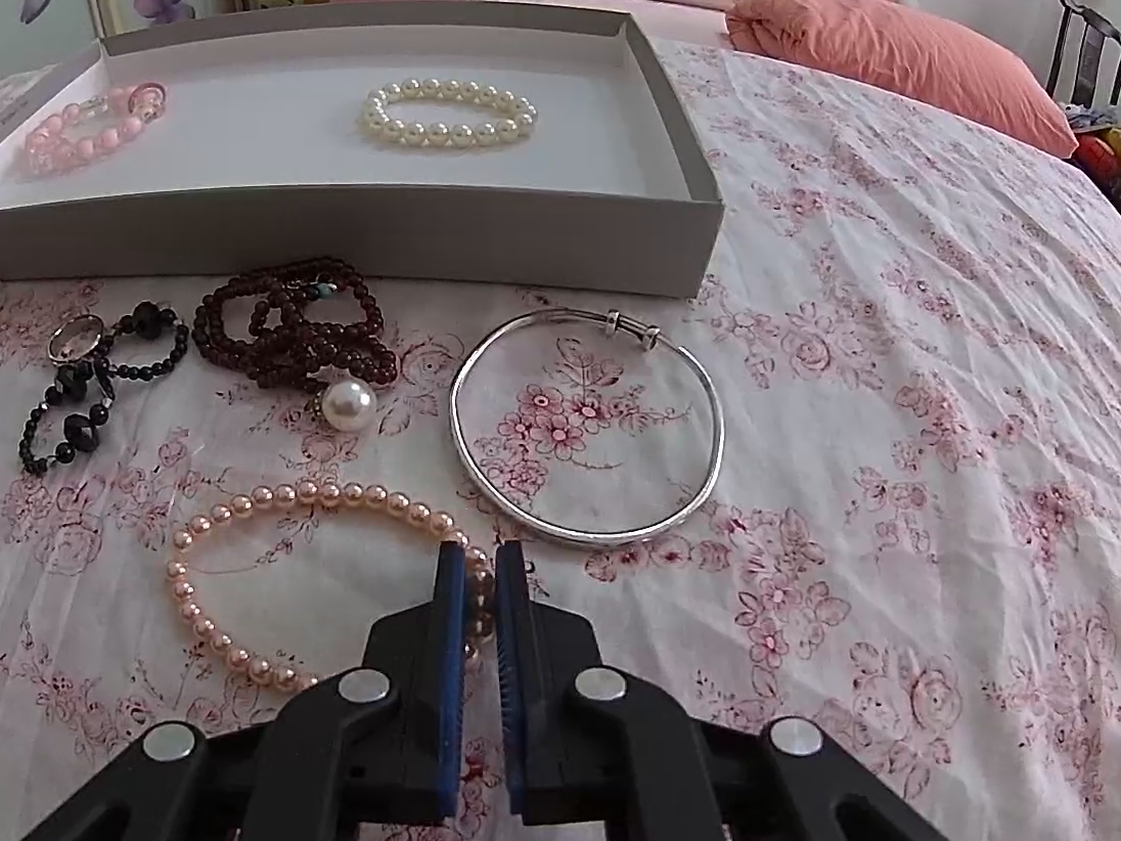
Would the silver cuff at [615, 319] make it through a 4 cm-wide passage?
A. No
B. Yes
A
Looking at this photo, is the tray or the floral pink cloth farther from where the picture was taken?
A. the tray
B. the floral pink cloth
A
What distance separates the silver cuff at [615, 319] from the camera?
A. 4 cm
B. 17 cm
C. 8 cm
B
